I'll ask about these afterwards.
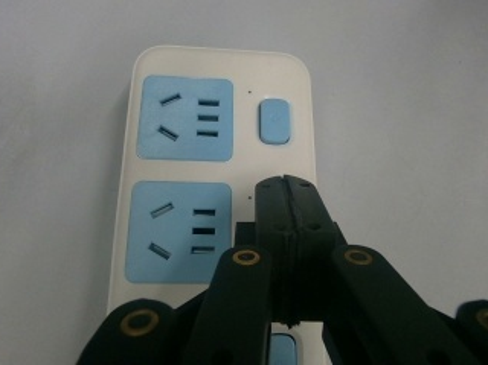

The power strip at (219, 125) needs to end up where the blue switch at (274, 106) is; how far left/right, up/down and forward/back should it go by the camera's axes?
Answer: 0.9 inches to the right, 0.3 inches up and 0.1 inches forward
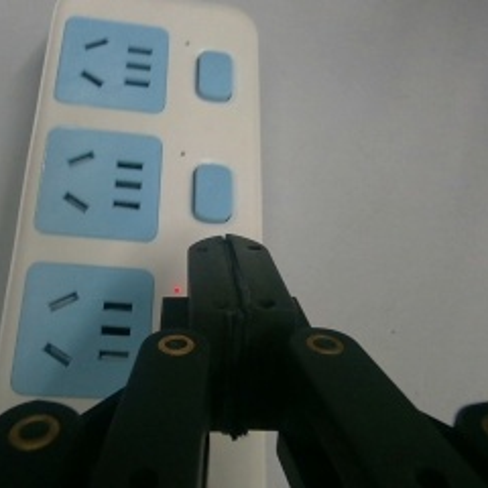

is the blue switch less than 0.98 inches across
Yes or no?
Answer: yes
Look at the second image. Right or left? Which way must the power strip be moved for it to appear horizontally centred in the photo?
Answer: right
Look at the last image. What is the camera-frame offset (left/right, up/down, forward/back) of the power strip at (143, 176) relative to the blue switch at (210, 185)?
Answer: 0.8 inches to the left, 0.1 inches up and 0.1 inches back
